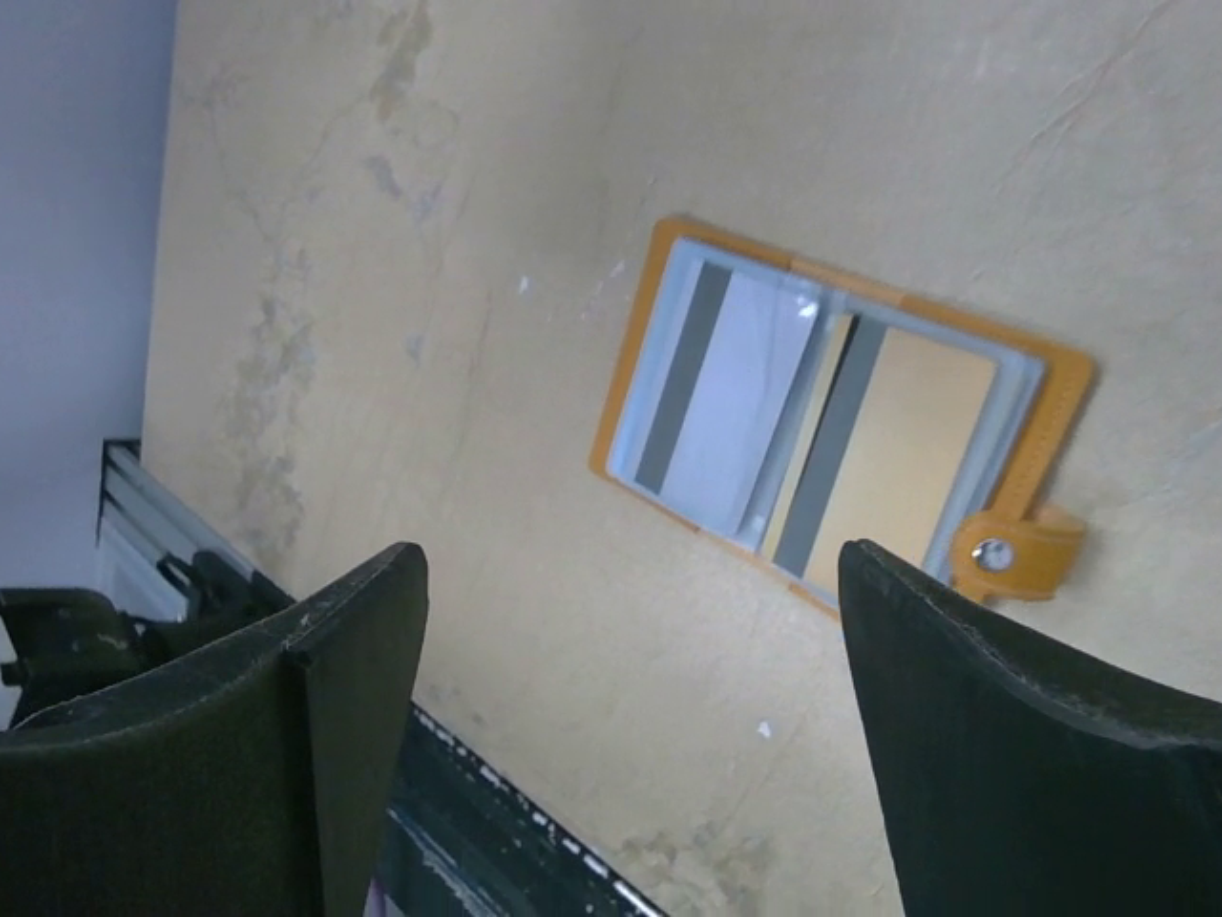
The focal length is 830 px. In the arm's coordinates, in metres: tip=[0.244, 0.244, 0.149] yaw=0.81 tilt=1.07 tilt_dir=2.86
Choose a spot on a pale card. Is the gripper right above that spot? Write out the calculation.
Pale card: at (743, 384)
Going straight down, the gripper lands at: (909, 519)
Error right in the picture ≈ -0.060 m
Error up in the picture ≈ 0.044 m
Picture right, in the arm's axes = (cos(yaw), sin(yaw)) = (cos(0.81), sin(0.81)) = (0.689, 0.724)
Picture up, in the arm's axes = (-sin(yaw), cos(yaw)) = (-0.724, 0.689)
Move = error right × picture right + error up × picture up = -0.060 × (0.689, 0.724) + 0.044 × (-0.724, 0.689) = (-0.073, -0.013) m
New position = tip + move = (0.244, 0.244) + (-0.073, -0.013) = (0.171, 0.231) m
Distance to move = √((-0.073)² + (-0.013)²) = 0.074 m
Lined up (within 0.02 m)? 0.074 ≥ 0.02, so no
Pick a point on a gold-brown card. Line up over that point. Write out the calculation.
Gold-brown card: at (921, 447)
Going straight down, the gripper lands at: (909, 519)
Error right in the picture ≈ 0.003 m
Error up in the picture ≈ 0.021 m
Picture right, in the arm's axes = (cos(yaw), sin(yaw)) = (cos(0.81), sin(0.81)) = (0.689, 0.724)
Picture up, in the arm's axes = (-sin(yaw), cos(yaw)) = (-0.724, 0.689)
Move = error right × picture right + error up × picture up = 0.003 × (0.689, 0.724) + 0.021 × (-0.724, 0.689) = (-0.013, 0.017) m
New position = tip + move = (0.244, 0.244) + (-0.013, 0.017) = (0.231, 0.261) m
Distance to move = √((-0.013)² + 0.017²) = 0.021 m
Lined up before moving (within 0.02 m)? 0.021 ≥ 0.02, so no
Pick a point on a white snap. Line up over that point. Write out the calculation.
White snap: at (997, 554)
Going straight down, the gripper lands at: (909, 519)
Error right in the picture ≈ 0.028 m
Error up in the picture ≈ -0.008 m
Picture right, in the arm's axes = (cos(yaw), sin(yaw)) = (cos(0.81), sin(0.81)) = (0.689, 0.724)
Picture up, in the arm's axes = (-sin(yaw), cos(yaw)) = (-0.724, 0.689)
Move = error right × picture right + error up × picture up = 0.028 × (0.689, 0.724) + (-0.008) × (-0.724, 0.689) = (0.025, 0.015) m
New position = tip + move = (0.244, 0.244) + (0.025, 0.015) = (0.269, 0.259) m
Distance to move = √(0.025² + 0.015²) = 0.029 m
Lined up before moving (within 0.02 m)? 0.029 ≥ 0.02, so no
